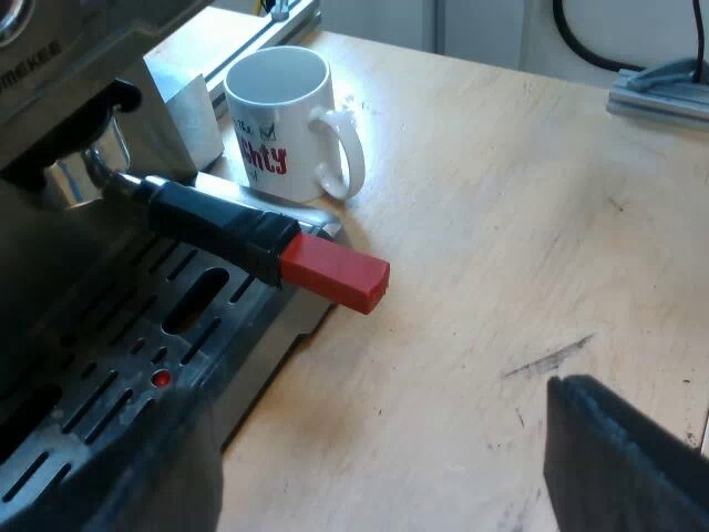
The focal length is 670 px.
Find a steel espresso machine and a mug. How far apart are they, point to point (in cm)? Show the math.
Steel espresso machine: pixel (149, 326), depth ~ 39.9 cm
Mug: pixel (289, 126), depth ~ 49.2 cm
Offset in the image plane ~ 15.8 cm
Depth offset = 49.2 - 39.9 = 9.3 cm
Distance = sqrt(offset in the image plane**2 + depth offset**2) = sqrt(15.8**2 + 9.3**2) = 18.3 cm
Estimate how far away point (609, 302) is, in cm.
46.1
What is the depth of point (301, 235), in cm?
30.4
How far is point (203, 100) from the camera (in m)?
0.554
